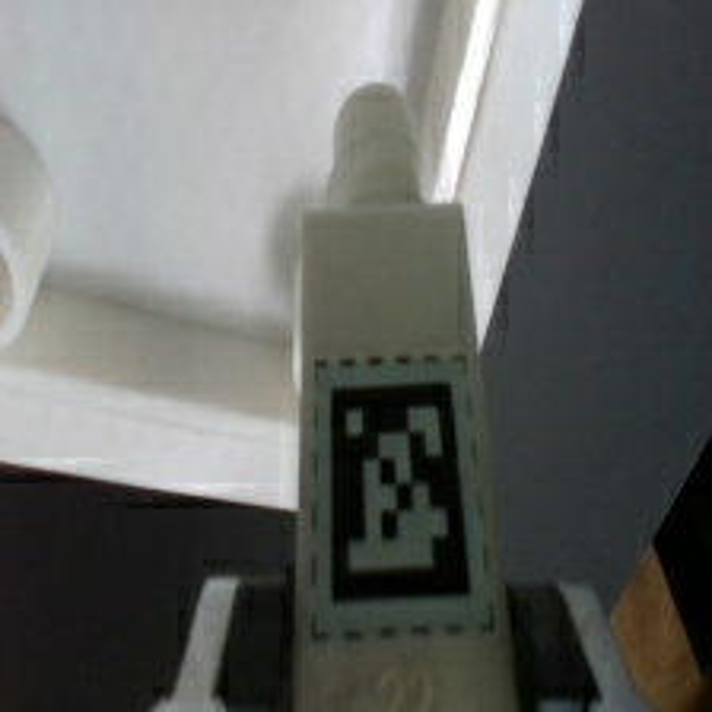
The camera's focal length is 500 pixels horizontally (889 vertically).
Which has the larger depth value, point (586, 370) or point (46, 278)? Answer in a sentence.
Point (586, 370) is the more distant one.
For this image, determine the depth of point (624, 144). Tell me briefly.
Depth: 18.7 cm.
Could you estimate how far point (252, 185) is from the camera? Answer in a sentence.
It's roughly 17.5 cm from the lens.
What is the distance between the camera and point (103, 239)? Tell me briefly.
Close to 17.6 cm.
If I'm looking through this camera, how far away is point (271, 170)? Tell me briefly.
Depth: 17.3 cm.
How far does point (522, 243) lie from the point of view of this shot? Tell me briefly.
Around 19.8 cm.
